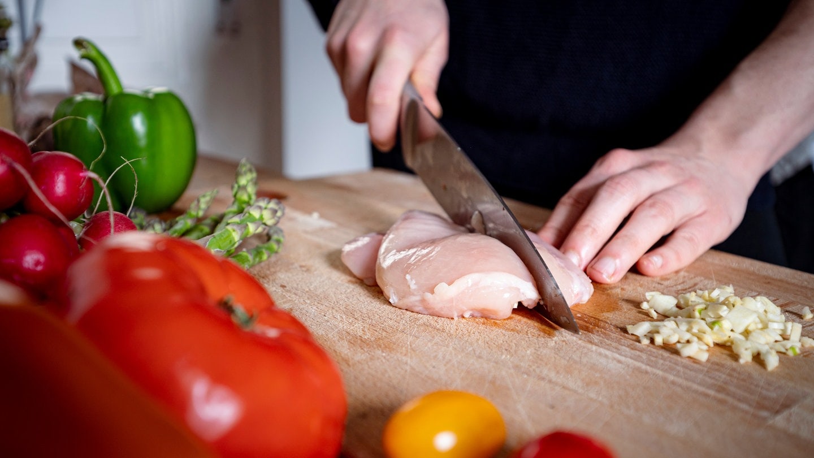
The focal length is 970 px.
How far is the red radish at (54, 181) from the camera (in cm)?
45.4
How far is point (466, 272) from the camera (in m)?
0.516
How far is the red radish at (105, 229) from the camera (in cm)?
46.7
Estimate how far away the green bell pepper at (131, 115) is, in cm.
74.6
